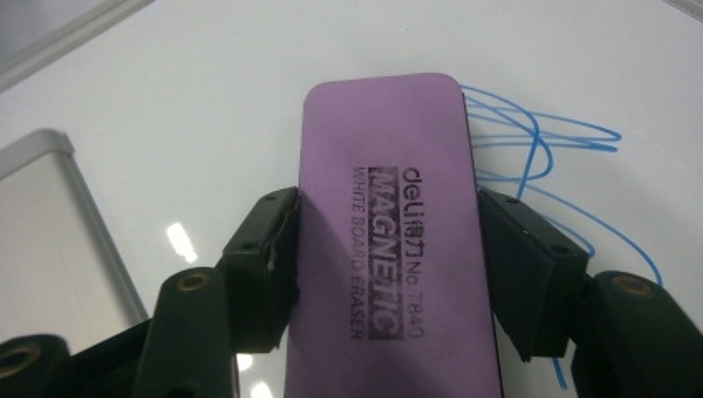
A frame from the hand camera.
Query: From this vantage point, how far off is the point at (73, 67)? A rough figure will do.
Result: I'd say 18 cm.
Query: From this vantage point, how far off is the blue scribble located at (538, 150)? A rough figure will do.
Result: I'd say 13 cm.
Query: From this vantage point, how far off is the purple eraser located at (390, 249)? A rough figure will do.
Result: I'd say 8 cm.
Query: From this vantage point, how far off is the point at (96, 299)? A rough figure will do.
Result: I'd say 13 cm.
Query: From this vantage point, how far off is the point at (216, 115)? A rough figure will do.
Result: I'd say 16 cm.
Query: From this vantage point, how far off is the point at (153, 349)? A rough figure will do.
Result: I'd say 5 cm.
